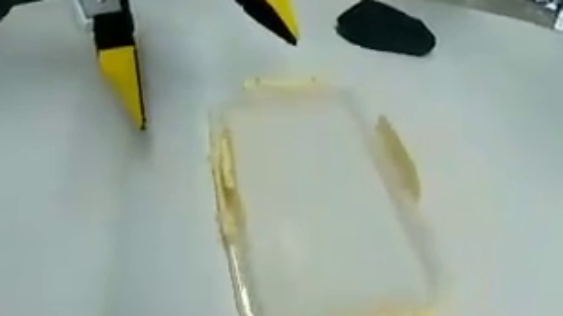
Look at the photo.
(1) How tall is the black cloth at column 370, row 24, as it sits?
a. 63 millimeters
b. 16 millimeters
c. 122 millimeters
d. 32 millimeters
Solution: d
